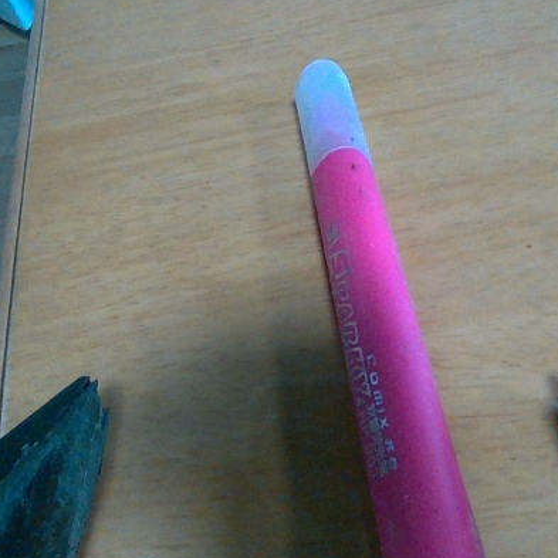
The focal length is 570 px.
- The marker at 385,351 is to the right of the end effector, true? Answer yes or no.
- Yes.
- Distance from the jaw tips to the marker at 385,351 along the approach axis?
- Roughly 0.006m.
